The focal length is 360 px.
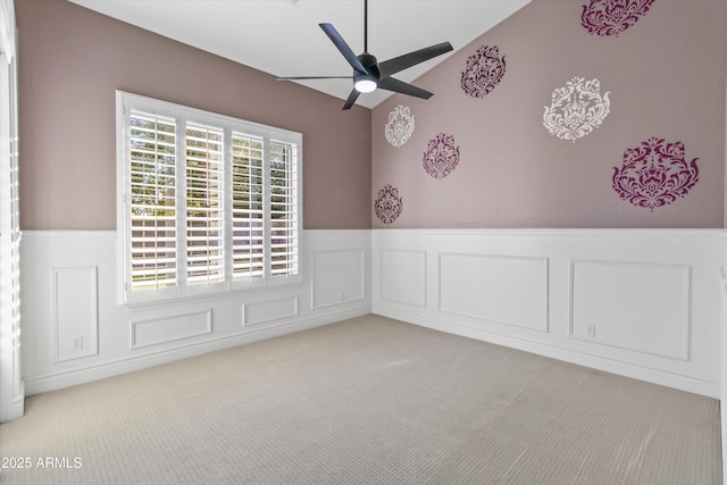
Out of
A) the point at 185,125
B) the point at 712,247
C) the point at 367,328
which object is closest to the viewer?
the point at 712,247

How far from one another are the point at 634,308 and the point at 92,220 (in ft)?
13.8

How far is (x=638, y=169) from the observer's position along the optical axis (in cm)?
277

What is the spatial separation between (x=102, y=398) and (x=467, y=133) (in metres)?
3.89

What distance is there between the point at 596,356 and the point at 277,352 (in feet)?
9.09

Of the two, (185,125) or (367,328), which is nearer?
(185,125)

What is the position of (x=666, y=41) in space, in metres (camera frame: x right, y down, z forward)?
(2.23, -1.48, 2.64)

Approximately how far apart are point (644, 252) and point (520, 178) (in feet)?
3.84

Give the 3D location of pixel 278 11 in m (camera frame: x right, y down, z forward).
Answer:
(-0.70, -1.91, 2.97)

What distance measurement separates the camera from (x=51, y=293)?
2.55 m

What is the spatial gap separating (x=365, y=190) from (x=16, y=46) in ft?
11.2

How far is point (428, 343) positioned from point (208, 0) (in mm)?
3517

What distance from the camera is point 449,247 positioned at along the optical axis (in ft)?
13.1

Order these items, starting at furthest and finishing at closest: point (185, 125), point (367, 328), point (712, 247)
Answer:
point (367, 328)
point (185, 125)
point (712, 247)

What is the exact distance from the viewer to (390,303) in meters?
4.67

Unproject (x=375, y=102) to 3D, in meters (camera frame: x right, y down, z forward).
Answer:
(0.16, -1.82, 4.69)

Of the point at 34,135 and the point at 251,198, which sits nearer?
the point at 34,135

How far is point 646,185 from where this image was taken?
2734 millimetres

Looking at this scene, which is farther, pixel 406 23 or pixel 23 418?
pixel 406 23

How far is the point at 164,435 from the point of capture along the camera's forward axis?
6.56 ft

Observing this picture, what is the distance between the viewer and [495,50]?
3.57 m

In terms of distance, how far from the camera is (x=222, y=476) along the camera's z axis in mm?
1671

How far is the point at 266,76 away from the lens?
147 inches
